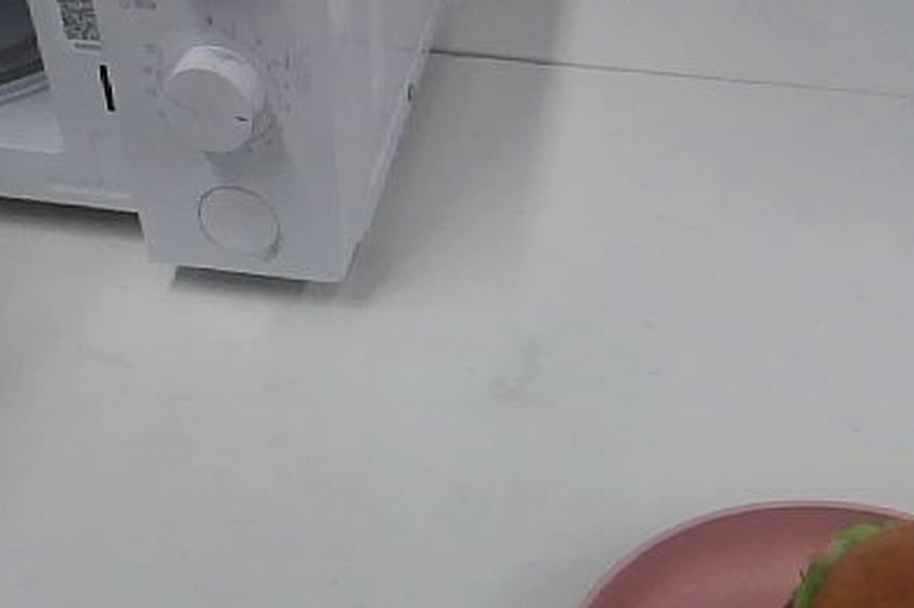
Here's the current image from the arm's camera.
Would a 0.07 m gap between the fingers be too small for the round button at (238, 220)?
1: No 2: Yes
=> 1
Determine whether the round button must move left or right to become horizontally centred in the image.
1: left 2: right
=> 2
